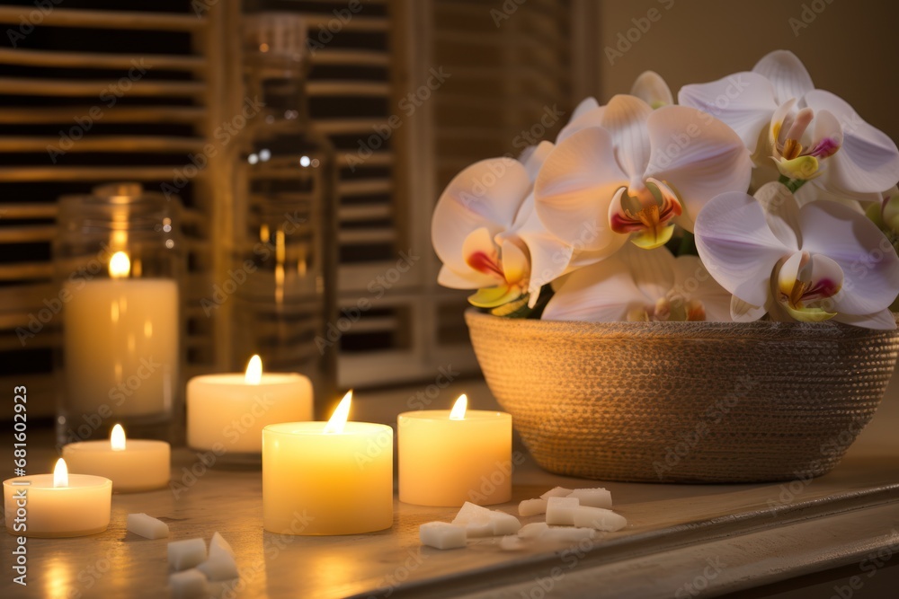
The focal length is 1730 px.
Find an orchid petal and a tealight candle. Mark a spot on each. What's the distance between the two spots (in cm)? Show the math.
Orchid petal: at (581, 190), depth ≈ 77.1 cm
Tealight candle: at (327, 476), depth ≈ 71.8 cm
Offset across the image ≈ 16.4 cm
Depth offset = 77.1 - 71.8 = 5.3 cm
Total distance = sqrt(offset across the image^2 + depth offset^2) = sqrt(16.4^2 + 5.3^2) = 17.2 cm
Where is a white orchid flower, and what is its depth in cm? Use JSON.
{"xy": [636, 174], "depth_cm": 77.1}
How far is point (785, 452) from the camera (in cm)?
78.6
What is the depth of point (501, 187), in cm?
82.7
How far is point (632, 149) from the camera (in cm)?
77.7
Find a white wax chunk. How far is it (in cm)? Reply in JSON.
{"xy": [567, 533], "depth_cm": 69.5}
